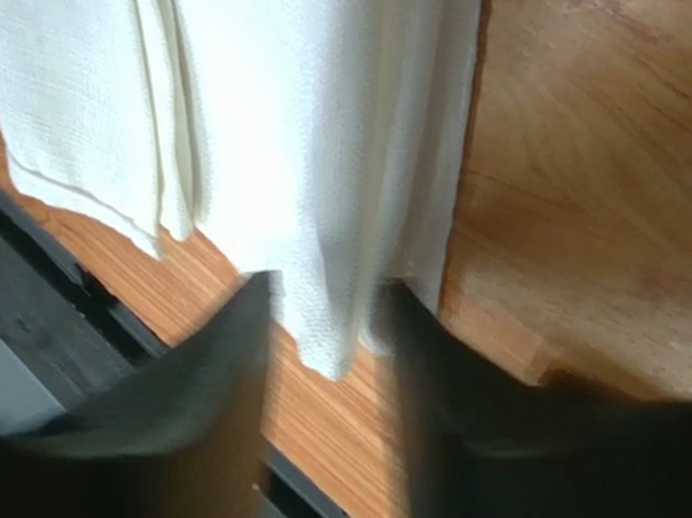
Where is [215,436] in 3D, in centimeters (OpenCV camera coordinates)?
(-1.4, 1.8, 7.6)

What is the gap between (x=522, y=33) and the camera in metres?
0.111

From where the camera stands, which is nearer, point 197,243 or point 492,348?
point 492,348

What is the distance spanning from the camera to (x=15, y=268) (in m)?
0.358

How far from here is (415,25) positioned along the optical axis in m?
0.116

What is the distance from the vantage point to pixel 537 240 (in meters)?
0.132

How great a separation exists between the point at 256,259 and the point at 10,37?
10.7 centimetres

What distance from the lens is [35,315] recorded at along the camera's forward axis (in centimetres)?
37.9

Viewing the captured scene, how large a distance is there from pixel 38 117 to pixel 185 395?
174 mm

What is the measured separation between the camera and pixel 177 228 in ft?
0.668

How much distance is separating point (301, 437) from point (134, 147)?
112 millimetres

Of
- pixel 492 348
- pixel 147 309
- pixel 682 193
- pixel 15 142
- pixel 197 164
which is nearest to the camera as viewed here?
pixel 682 193

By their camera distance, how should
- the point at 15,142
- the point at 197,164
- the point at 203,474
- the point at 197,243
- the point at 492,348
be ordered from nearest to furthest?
the point at 203,474 < the point at 492,348 < the point at 197,164 < the point at 197,243 < the point at 15,142

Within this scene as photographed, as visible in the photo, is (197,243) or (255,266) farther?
(197,243)

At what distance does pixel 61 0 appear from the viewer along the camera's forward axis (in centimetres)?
18.7

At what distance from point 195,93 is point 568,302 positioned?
9.7 centimetres

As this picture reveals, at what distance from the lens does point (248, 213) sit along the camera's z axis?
0.181m

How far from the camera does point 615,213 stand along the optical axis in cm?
11.8

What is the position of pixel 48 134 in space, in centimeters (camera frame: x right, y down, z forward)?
(-9.7, -4.1, 22.7)

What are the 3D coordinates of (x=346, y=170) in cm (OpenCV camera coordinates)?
(0.0, -1.7, 13.2)

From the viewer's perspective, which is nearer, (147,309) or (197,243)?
(197,243)

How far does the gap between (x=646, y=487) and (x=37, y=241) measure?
35.8 cm

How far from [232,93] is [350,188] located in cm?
4.4
